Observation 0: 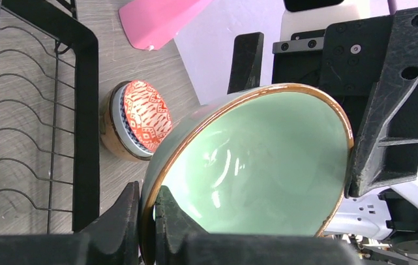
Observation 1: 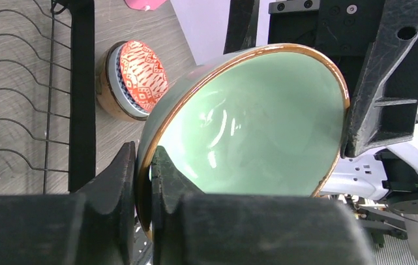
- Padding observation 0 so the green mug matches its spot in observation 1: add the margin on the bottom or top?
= bottom
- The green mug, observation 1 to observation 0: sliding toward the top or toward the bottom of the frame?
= toward the bottom
